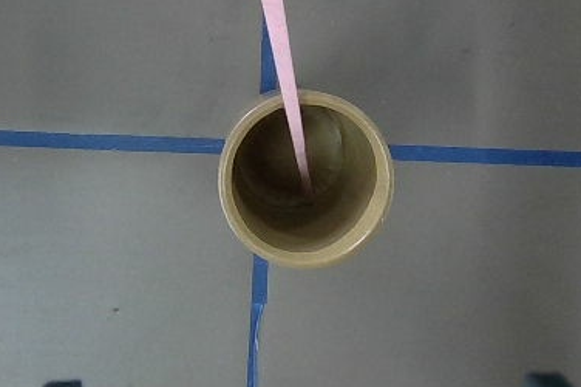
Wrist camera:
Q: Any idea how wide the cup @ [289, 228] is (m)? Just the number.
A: 0.081
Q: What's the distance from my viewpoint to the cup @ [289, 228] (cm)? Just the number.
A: 39.0
